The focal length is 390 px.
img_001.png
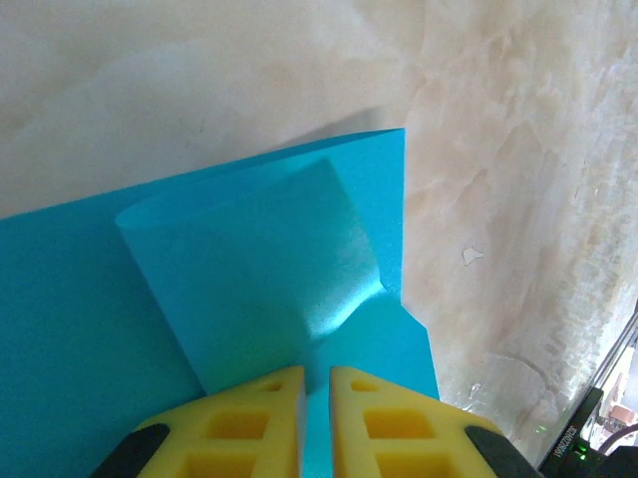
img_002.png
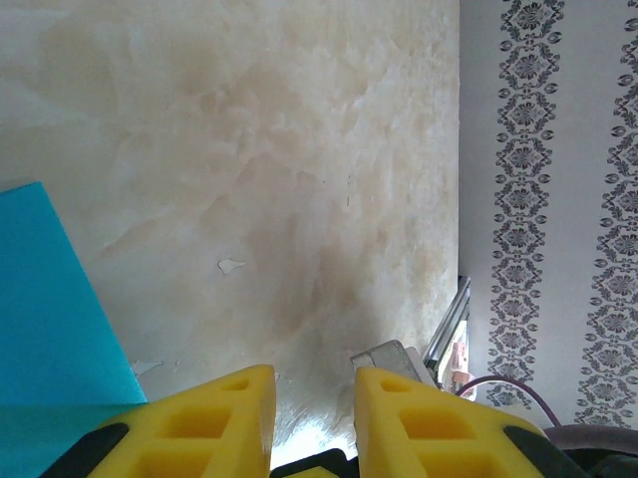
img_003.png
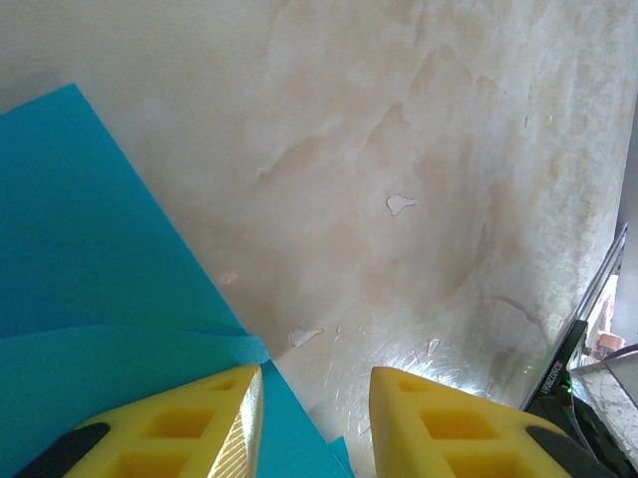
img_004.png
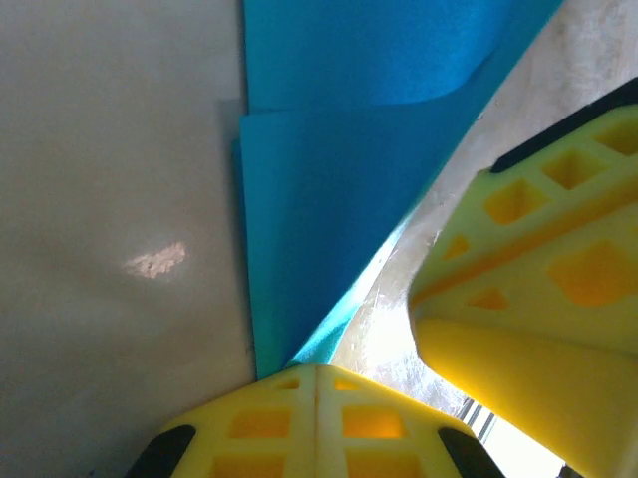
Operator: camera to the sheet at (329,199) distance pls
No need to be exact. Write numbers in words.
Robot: eight centimetres
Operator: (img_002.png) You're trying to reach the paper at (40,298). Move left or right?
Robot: left
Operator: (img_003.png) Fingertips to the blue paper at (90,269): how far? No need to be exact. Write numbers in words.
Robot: six centimetres
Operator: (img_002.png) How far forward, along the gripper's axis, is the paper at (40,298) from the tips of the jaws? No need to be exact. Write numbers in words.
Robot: two centimetres
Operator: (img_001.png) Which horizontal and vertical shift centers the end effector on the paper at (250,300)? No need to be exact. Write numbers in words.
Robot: one centimetre to the left / three centimetres up
